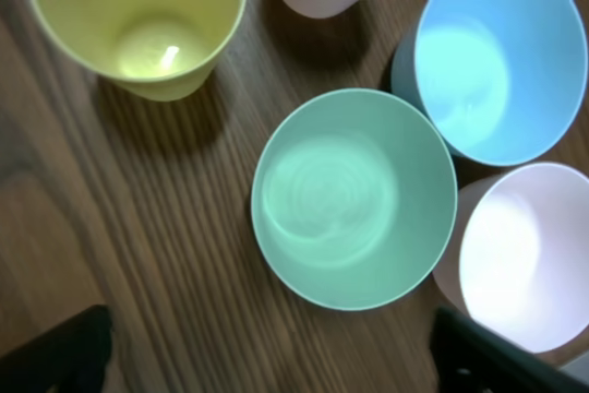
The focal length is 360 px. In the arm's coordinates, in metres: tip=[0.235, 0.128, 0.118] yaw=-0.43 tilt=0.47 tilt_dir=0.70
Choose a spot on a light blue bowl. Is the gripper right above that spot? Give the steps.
Light blue bowl: at (489, 69)
Going straight down, the gripper lands at: (227, 243)
Gap right in the image: about 0.189 m
Gap up in the image: about 0.123 m
Image right, in the arm's axes = (cos(yaw), sin(yaw)) = (cos(-0.43), sin(-0.43)) = (0.909, -0.417)
Image up, in the arm's axes = (-sin(yaw), cos(yaw)) = (0.417, 0.909)
Move = gap right * image right + gap up * image up = 0.189 * (0.909, -0.417) + 0.123 * (0.417, 0.909) = (0.223, 0.033) m
Target = tip + move = (0.235, 0.128) + (0.223, 0.033) = (0.458, 0.161) m
Length of the move = sqrt(0.223^2 + 0.033^2) = 0.225 m
Lined up (within 0.02 m)? 0.225 >= 0.02, so no
